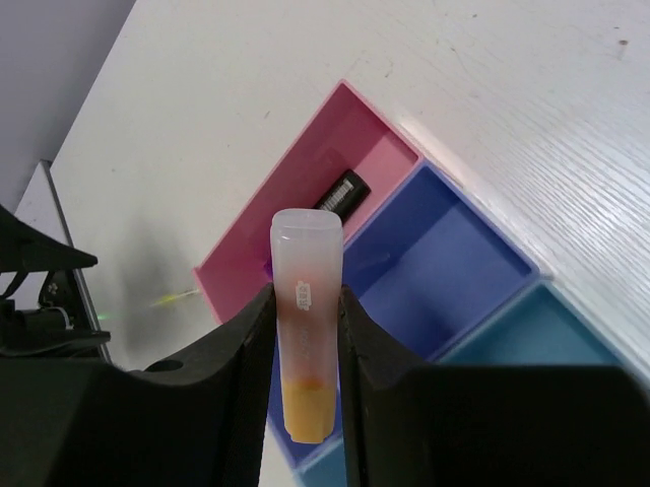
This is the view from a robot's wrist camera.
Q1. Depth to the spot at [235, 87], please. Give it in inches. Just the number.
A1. 15.3

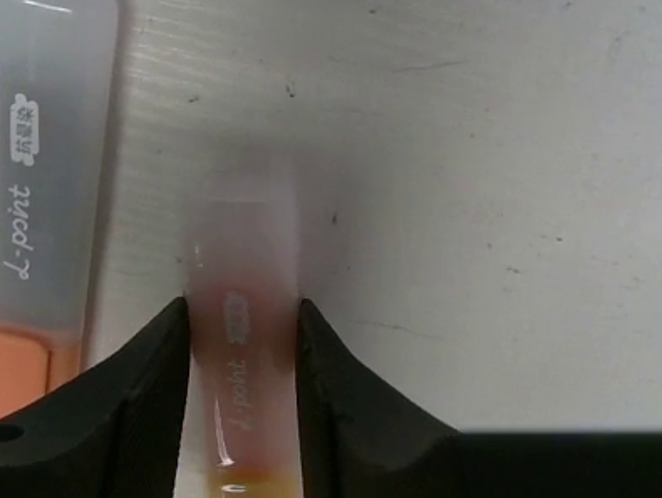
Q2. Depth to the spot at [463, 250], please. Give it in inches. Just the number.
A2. 5.6

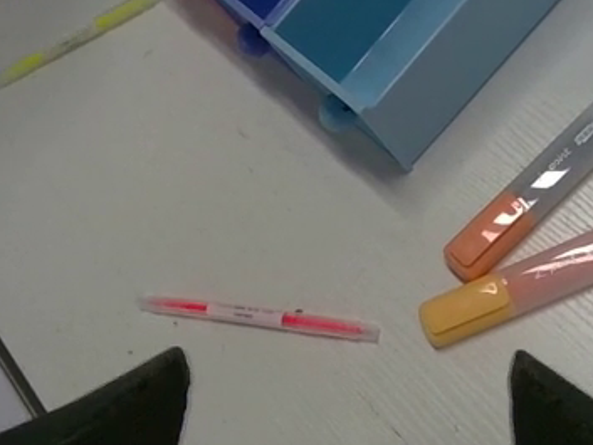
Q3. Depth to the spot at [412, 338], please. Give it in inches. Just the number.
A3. 13.0

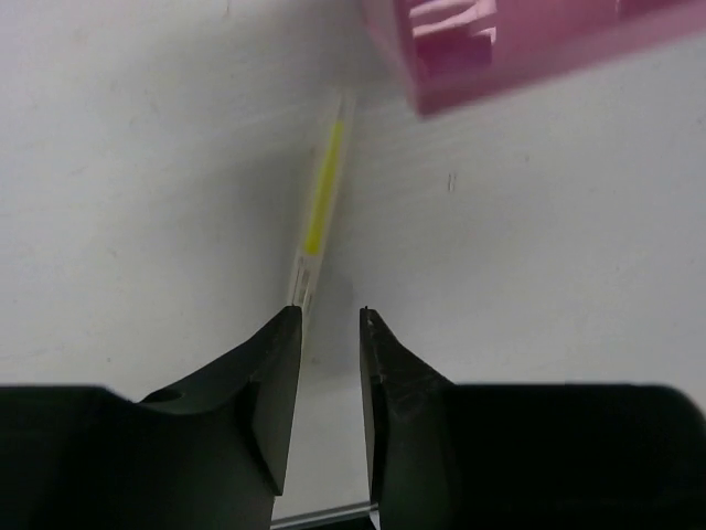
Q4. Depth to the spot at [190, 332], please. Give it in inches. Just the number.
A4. 7.1

